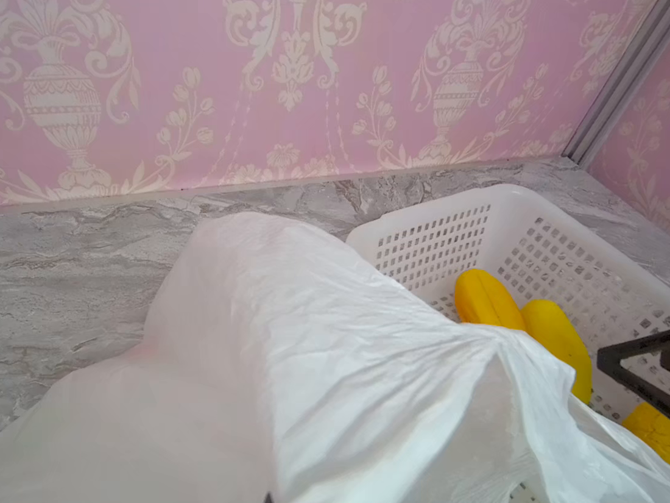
distance from camera to pixel (99,342)? Answer in a sentence.
I'd say 37.9 cm.
distance from camera to pixel (74,102)? Tell me briefly.
Somewhere near 46.7 cm.
Could you check if pixel (254,17) is closer to the camera than 100 cm?
Yes.
